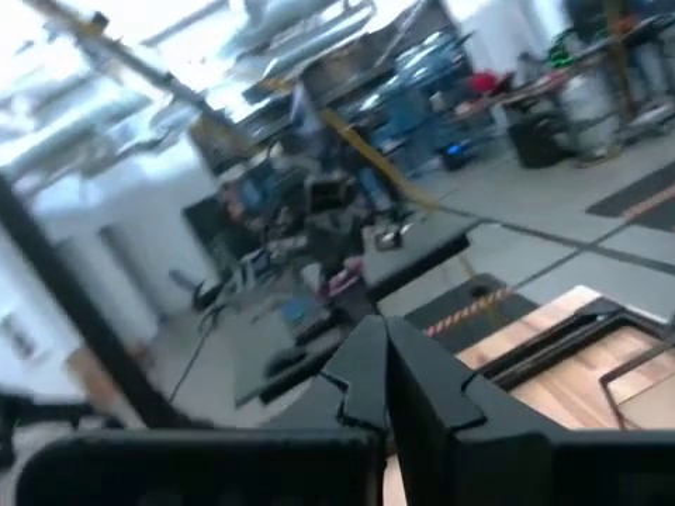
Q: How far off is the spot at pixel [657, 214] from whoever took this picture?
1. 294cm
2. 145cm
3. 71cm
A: 1.
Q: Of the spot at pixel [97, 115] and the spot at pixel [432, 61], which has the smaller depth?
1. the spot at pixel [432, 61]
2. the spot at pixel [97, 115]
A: 2.
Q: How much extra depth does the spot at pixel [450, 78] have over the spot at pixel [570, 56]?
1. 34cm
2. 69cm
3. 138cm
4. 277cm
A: 2.
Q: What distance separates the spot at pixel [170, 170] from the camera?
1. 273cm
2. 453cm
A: 2.
